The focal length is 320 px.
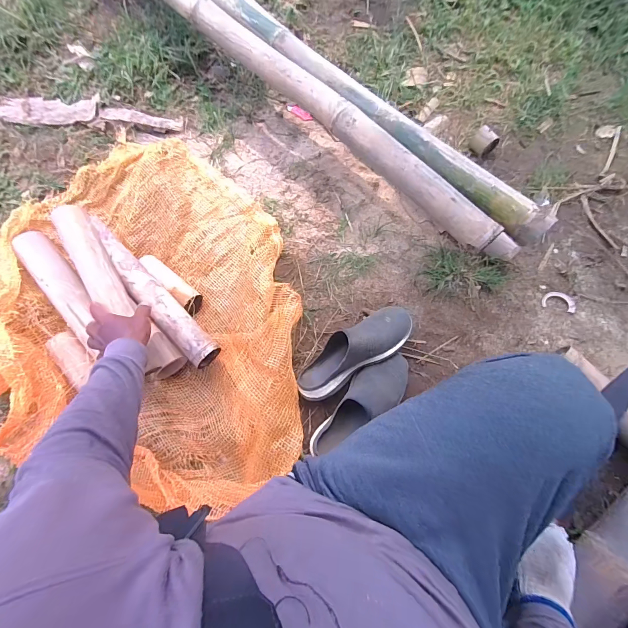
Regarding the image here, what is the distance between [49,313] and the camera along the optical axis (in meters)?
0.725

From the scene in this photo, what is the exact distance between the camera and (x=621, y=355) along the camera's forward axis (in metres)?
0.716

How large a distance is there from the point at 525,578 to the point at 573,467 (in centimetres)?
27.4

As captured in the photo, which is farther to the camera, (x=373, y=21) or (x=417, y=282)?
(x=373, y=21)

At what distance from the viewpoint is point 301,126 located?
37.20 inches

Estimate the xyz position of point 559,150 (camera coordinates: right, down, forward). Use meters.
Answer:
(0.721, -0.481, 0.942)

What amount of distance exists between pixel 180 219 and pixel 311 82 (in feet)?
1.410

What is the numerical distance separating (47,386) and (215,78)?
36.82 inches

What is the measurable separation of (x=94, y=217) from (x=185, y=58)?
612 mm

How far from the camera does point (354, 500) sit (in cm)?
36.0

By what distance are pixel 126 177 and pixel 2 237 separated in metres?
0.303

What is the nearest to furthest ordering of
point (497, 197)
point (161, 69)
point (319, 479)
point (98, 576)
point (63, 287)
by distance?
point (98, 576)
point (319, 479)
point (497, 197)
point (63, 287)
point (161, 69)

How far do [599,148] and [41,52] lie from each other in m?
1.691

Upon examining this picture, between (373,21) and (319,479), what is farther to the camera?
(373,21)

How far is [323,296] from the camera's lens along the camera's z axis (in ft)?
2.501

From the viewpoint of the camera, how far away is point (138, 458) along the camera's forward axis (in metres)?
0.639

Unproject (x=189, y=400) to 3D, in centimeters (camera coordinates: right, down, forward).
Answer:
(-27.1, 18.8, 69.7)

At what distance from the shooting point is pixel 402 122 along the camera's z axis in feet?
2.189

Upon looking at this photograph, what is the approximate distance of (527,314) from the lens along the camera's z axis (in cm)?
76.1

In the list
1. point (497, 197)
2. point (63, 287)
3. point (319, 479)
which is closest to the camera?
point (319, 479)

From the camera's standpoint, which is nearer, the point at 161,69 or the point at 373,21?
the point at 161,69

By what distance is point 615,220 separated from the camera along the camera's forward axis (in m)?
0.838

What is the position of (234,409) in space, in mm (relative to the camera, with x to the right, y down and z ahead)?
(-159, 191, 642)
